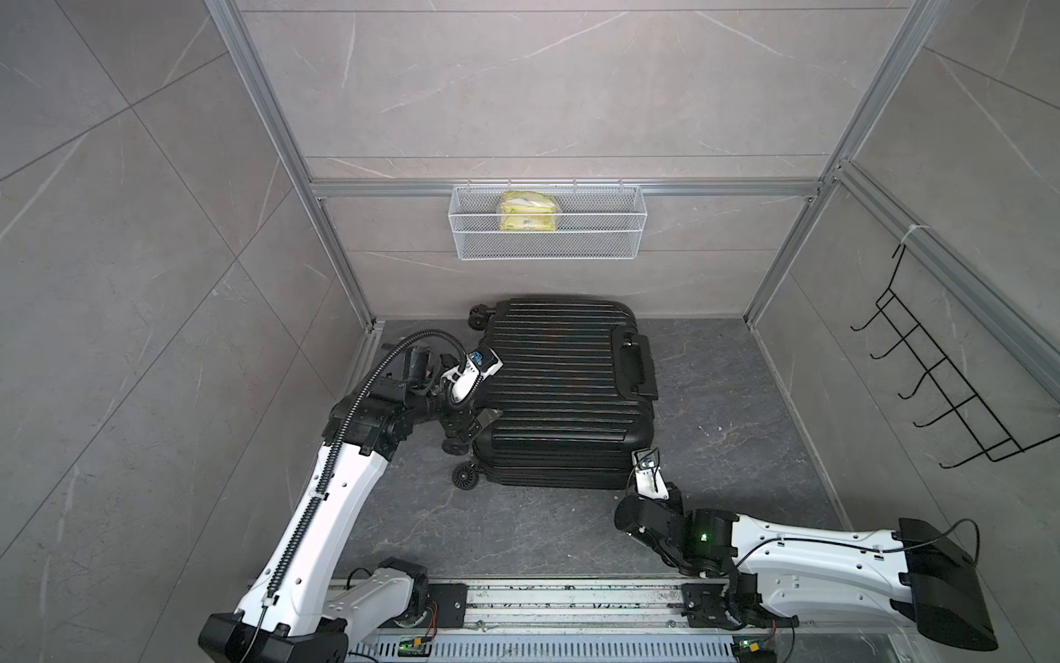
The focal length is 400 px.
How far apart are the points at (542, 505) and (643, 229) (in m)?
0.646
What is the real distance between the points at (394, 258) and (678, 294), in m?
0.821
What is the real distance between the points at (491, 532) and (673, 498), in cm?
37.9
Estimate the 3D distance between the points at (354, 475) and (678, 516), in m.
0.465
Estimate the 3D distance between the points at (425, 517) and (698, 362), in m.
0.807
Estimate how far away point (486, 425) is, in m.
0.624
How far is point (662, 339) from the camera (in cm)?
118.2
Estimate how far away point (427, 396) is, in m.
0.578
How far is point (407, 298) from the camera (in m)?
1.214
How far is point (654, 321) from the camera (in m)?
1.224
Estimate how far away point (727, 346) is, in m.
1.172
